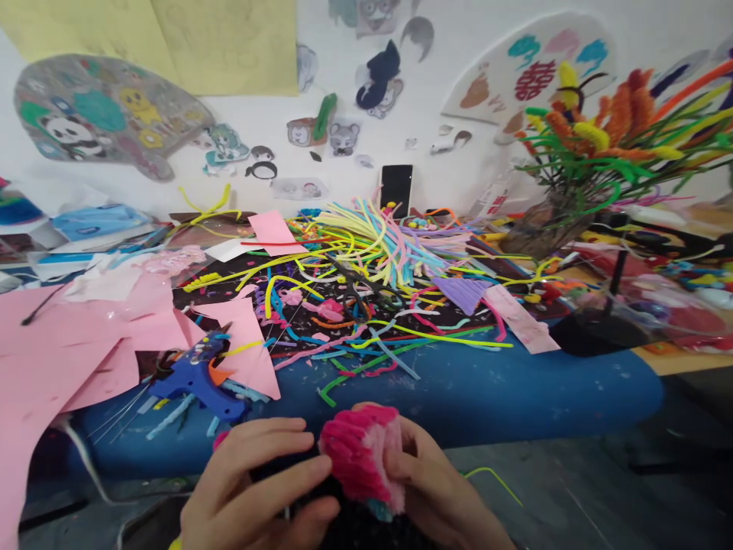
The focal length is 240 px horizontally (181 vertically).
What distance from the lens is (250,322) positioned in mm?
311

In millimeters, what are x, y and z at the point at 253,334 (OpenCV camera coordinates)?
(-150, 104, 297)

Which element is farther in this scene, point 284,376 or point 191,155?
point 191,155

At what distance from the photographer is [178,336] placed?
0.847ft

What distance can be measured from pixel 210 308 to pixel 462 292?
0.39m

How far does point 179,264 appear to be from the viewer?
1.188 feet

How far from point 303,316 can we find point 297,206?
0.42 metres

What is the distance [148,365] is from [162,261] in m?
0.23

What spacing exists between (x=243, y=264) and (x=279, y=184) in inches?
11.56

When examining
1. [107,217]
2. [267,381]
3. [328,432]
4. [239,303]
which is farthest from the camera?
[107,217]

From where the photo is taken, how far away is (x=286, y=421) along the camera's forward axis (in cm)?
14.4

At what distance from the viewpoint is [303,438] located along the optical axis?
0.437ft

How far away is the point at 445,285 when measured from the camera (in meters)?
0.42

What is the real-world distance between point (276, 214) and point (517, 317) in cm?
51.0

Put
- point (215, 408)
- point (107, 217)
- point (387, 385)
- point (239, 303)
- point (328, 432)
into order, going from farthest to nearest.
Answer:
point (107, 217)
point (239, 303)
point (387, 385)
point (215, 408)
point (328, 432)

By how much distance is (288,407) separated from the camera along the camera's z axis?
0.802 feet

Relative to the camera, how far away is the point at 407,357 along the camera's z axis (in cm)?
32.6

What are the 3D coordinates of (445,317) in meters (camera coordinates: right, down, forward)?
(0.115, 0.085, 0.393)

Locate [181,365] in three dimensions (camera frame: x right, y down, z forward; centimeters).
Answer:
(-20.9, 13.7, 23.5)

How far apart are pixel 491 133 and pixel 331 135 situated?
35.9 centimetres

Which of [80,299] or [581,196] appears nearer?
[80,299]

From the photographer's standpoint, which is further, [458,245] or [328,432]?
[458,245]

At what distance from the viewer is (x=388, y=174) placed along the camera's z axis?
602 mm
